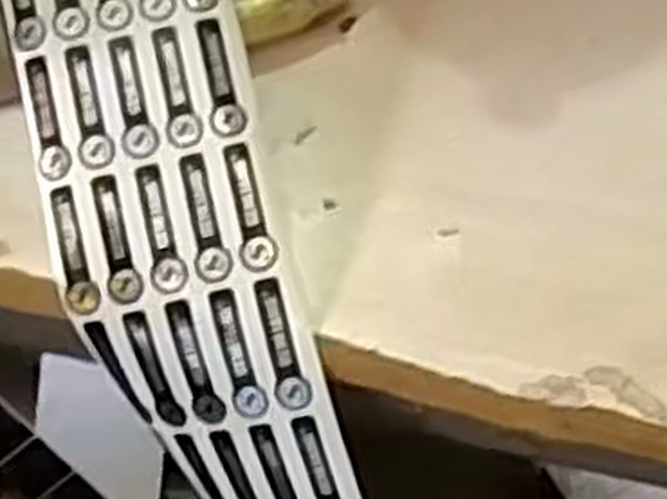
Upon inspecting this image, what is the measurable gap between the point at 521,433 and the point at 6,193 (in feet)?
0.776

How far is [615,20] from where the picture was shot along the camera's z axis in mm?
556

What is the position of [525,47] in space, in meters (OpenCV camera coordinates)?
(0.087, -0.092, 0.551)

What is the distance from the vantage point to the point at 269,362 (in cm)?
47.5

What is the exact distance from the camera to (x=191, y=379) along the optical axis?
1.580ft

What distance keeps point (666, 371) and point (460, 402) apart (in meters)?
0.080

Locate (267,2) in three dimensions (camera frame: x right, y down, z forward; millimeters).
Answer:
(-30, -109, 527)

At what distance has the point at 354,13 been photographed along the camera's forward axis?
1.824 ft

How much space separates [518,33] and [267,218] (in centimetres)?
16.0

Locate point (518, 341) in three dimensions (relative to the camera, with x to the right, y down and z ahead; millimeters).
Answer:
(73, 37, 475)

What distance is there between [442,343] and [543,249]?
6.3 centimetres

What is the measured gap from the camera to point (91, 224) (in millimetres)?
484

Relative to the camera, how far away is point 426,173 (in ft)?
1.690

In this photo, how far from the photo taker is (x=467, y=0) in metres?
0.565

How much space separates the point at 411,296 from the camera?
1.583 ft

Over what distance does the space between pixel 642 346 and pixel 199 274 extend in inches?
7.03

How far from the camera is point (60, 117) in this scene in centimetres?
49.3
